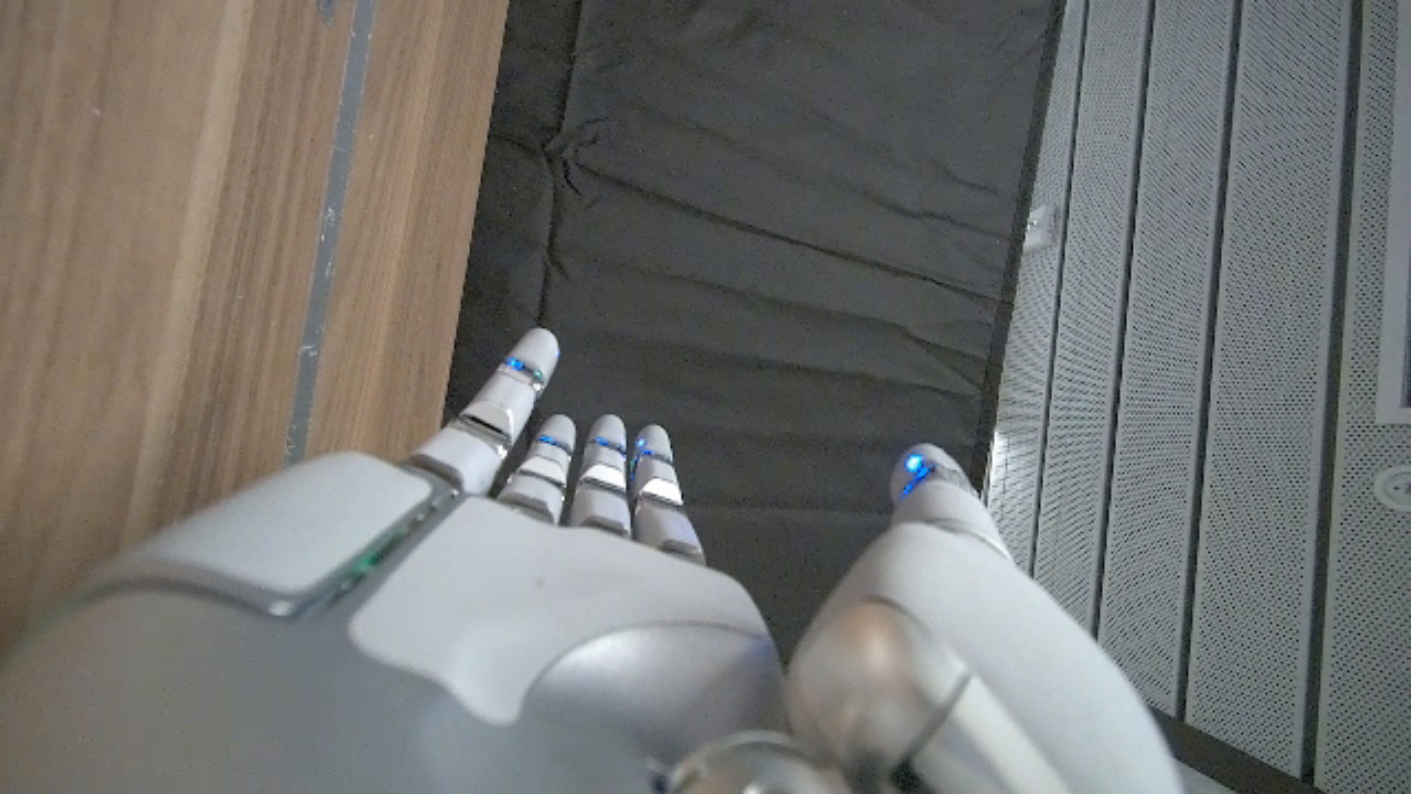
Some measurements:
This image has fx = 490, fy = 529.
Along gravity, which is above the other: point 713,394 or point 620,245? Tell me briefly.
It's point 713,394.
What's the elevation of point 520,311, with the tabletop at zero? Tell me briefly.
It's 0.044 m up.
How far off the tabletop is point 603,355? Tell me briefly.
Its height is 0.150 m.
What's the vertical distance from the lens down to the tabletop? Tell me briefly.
It's 0.136 m up.
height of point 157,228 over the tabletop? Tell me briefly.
It's 0.000 m up.
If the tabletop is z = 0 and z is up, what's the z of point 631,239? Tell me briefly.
It's 0.164 m up.
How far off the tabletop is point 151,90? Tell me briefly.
Its height is 0.000 m.
